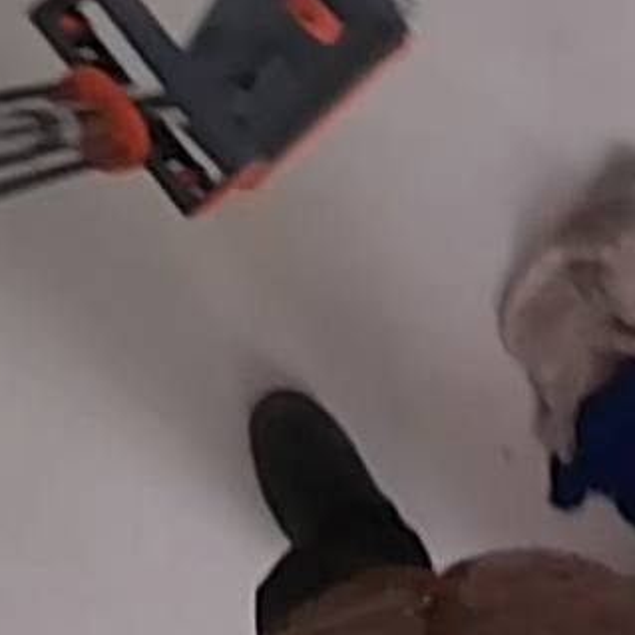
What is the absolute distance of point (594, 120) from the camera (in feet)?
4.28

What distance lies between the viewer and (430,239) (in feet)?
4.41

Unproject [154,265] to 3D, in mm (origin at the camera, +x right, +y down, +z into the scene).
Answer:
(-161, -52, 1388)

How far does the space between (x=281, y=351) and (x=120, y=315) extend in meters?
0.18

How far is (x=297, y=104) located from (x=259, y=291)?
0.43 m

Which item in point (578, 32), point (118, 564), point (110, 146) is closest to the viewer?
point (110, 146)

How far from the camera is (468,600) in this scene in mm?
509

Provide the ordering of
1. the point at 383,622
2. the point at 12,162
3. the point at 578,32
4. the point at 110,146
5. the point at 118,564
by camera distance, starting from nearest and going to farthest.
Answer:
the point at 383,622, the point at 12,162, the point at 110,146, the point at 578,32, the point at 118,564

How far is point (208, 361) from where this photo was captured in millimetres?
1376

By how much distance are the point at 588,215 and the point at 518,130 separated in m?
0.13

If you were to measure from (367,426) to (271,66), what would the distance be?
505 millimetres

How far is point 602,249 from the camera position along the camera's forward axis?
4.044 ft

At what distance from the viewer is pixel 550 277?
125.0cm

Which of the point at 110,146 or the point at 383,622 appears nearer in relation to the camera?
the point at 383,622

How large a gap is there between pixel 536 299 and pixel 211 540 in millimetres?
401

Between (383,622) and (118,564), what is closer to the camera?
(383,622)

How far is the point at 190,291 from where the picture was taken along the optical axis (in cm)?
136.3

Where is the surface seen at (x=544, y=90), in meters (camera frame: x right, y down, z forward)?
(0.217, -0.217, 1.307)

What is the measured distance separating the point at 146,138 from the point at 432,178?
2.165ft

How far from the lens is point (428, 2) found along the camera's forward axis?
130.9 centimetres

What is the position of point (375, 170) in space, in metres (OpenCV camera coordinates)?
(0.056, -0.144, 1.349)

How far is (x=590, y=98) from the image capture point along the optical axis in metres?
1.30
